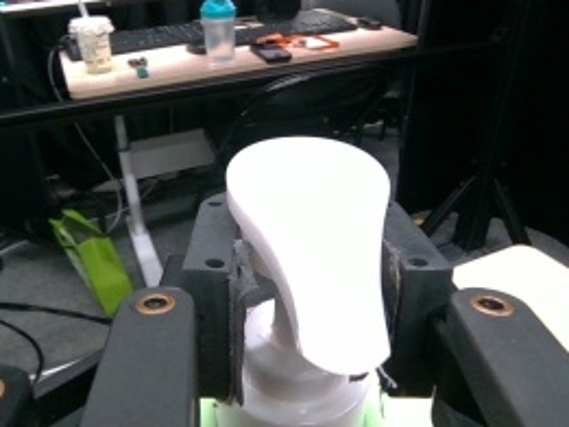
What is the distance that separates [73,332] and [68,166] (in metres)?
0.830

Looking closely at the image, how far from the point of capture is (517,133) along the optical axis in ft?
4.916

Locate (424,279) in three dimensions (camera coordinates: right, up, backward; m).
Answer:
(0.023, -0.011, -0.082)

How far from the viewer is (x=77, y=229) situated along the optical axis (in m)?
1.342

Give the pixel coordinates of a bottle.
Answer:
(216, 29)

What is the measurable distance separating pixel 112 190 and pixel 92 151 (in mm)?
332

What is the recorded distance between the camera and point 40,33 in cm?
140.1

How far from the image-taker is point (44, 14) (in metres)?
1.247

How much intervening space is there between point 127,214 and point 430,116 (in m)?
1.211

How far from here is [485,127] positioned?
4.907 feet

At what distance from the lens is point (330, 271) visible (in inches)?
3.17

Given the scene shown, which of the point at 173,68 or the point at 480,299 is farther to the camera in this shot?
the point at 173,68

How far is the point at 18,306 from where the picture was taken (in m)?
1.481

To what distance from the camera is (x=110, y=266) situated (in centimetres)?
135.0

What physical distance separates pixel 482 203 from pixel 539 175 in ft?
0.624

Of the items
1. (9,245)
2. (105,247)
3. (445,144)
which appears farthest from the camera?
(9,245)

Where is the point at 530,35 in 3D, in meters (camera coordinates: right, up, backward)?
(0.671, 0.486, -1.322)

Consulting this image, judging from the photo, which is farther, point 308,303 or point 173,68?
point 173,68
